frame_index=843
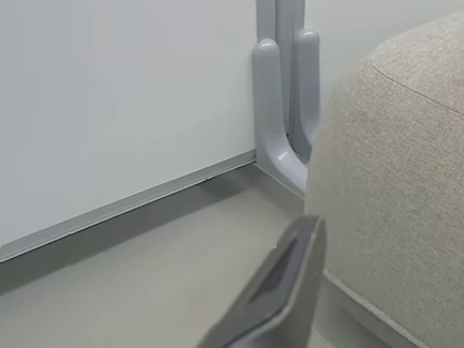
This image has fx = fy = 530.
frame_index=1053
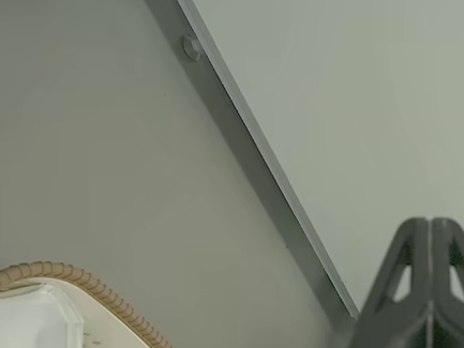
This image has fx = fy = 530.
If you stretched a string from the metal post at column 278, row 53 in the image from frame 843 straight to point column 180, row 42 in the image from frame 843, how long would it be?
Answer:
14.5 centimetres.
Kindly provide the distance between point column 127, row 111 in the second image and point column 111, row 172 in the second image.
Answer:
9.5 centimetres.
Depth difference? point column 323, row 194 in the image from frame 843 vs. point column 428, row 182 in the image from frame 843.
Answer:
11.5 centimetres.
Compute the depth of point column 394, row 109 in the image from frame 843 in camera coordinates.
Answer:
41.4 centimetres.
